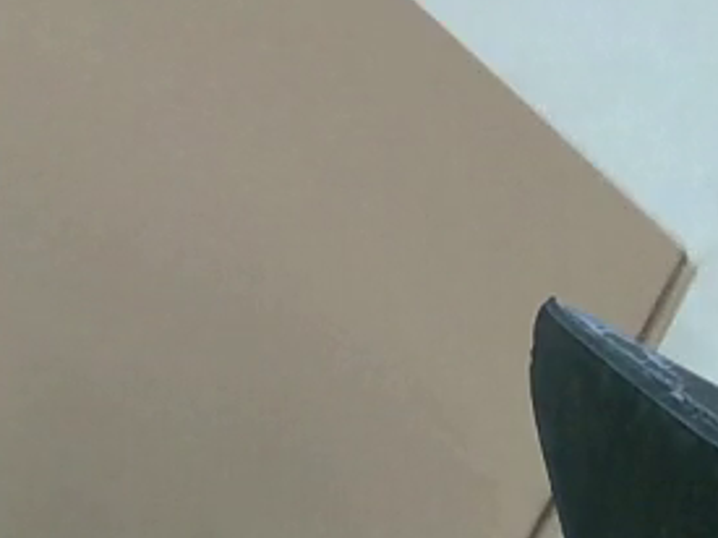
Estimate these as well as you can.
Which is farther from the spot the photo was taken from, point 667,40 or point 137,87?
Answer: point 667,40
camera distance: point 199,353 less than point 625,77? Answer yes or no.
Answer: yes
Can you tell me which is farther away, point 677,267 or point 176,382?
Answer: point 677,267
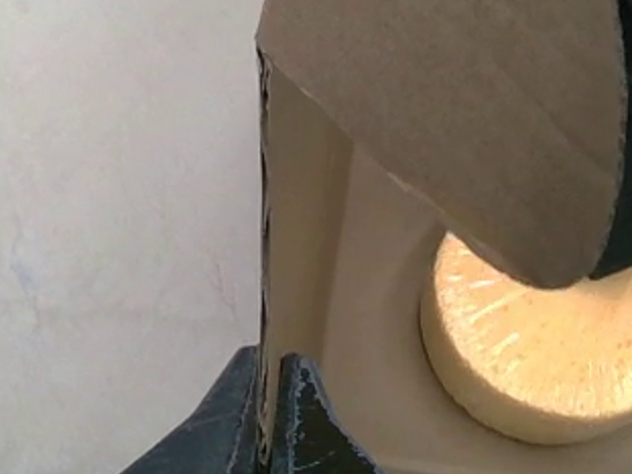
Which is farther from the spot the photo was taken from, point 255,464 or point 618,222?
Answer: point 618,222
camera distance: point 35,171 less than point 553,322? Answer yes or no.
Answer: no
